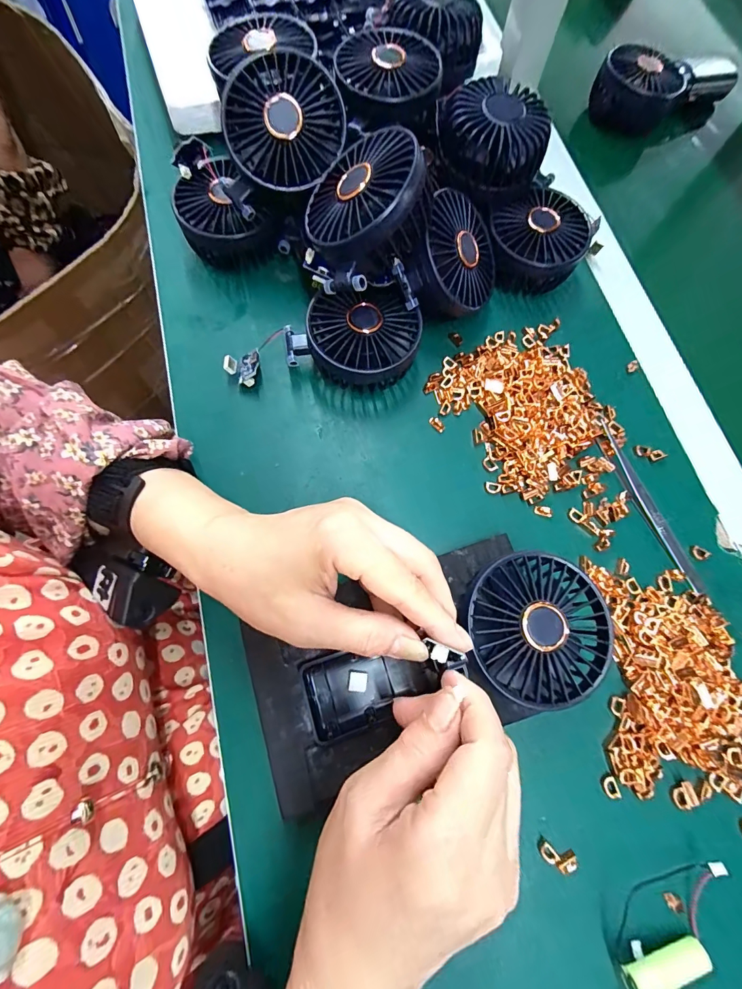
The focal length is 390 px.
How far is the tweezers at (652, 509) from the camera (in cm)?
31.0
